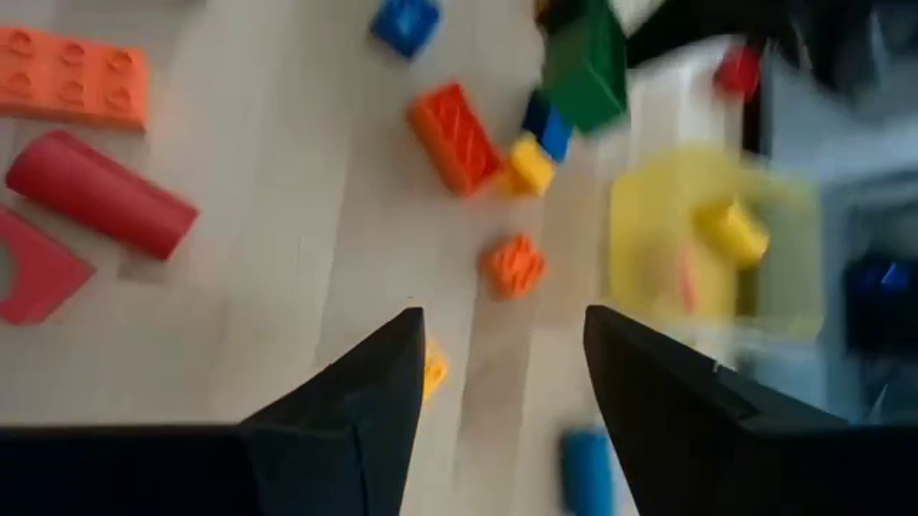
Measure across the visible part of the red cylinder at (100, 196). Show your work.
Actual span ~ 3.0 cm
Edges: (83, 227), (120, 163)
Span in pixels = sqrt((120 - 83)**2 + (227 - 163)**2) = 74 px
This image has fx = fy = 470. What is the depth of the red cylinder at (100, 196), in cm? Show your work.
Distance = focal length * actual span / span in pixels = 470 * 3.0 / 74 = 19.1 cm
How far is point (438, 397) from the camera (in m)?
0.280
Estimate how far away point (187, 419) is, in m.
0.216
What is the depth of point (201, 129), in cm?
22.9
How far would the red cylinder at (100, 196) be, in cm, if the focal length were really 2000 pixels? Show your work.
Distance = focal length * actual span / span in pixels = 2000 * 3.0 / 74 = 81.1 cm
